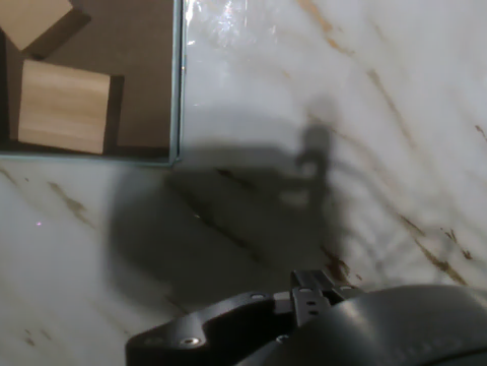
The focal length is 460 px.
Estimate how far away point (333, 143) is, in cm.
41.6
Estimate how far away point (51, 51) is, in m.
0.371
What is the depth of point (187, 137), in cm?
40.5
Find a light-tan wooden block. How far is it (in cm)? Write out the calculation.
Position in the image: (70, 110)
Opposite edges: (21, 100), (118, 115)
Size in the image = sqrt((118 - 21)^2 + (115 - 100)^2) = 98 px
Real size ≈ 7.0 cm
Distance = focal length * real size / size in the image = 460 * 7.0 / 98 = 32.9 cm
